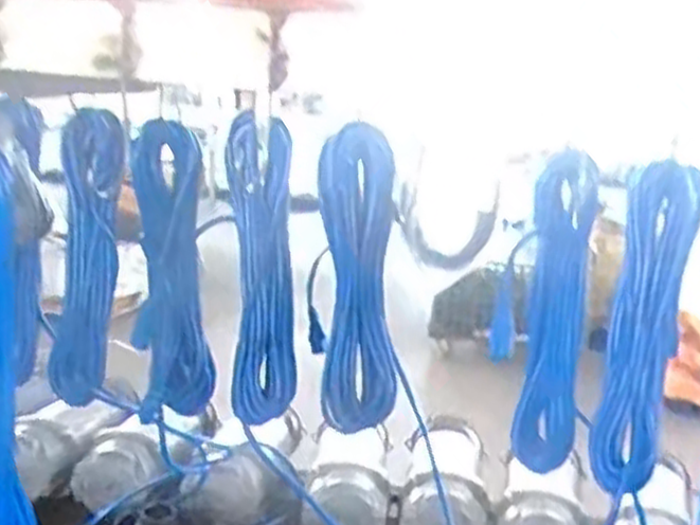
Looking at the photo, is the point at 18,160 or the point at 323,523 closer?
the point at 18,160

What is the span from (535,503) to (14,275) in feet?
2.435

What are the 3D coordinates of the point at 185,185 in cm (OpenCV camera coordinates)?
(-18.7, -8.7, 94.7)

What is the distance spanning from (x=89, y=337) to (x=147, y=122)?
10.31 inches

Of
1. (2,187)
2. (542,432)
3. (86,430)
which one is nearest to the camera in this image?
(2,187)

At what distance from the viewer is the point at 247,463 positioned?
3.844 ft

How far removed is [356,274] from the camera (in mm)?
955

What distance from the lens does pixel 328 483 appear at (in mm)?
1162

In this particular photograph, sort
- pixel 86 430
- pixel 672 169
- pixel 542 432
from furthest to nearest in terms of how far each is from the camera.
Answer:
1. pixel 86 430
2. pixel 542 432
3. pixel 672 169

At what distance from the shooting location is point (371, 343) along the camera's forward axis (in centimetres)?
93.4

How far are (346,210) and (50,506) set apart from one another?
66.1 cm

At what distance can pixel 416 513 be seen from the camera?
45.17 inches

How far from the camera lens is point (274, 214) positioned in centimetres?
93.8

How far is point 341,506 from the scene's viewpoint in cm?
115.3

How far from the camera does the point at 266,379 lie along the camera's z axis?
960 mm

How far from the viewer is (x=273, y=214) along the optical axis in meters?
0.934

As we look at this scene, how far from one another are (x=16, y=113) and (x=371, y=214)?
0.401 m

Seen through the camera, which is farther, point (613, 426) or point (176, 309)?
point (176, 309)

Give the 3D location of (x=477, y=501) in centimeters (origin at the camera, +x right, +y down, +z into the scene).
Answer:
(17.8, 33.4, 115.3)

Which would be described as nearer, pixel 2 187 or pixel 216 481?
pixel 2 187

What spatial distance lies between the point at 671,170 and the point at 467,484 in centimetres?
54.6

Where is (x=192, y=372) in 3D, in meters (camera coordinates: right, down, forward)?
(-0.185, 0.129, 0.974)

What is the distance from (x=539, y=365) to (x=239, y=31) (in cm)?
47.3
